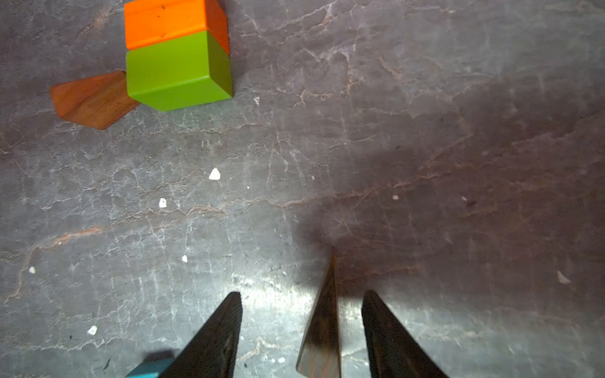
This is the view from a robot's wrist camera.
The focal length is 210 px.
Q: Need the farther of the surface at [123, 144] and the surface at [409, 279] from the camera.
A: The surface at [123, 144]
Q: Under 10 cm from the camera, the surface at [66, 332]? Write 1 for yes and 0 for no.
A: 0
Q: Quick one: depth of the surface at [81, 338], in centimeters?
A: Approx. 17.4 cm
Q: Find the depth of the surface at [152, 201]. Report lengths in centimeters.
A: Approx. 16.7 cm
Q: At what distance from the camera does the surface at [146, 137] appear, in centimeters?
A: Approx. 17.0 cm
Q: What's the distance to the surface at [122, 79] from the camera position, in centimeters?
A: Approx. 14.7 cm
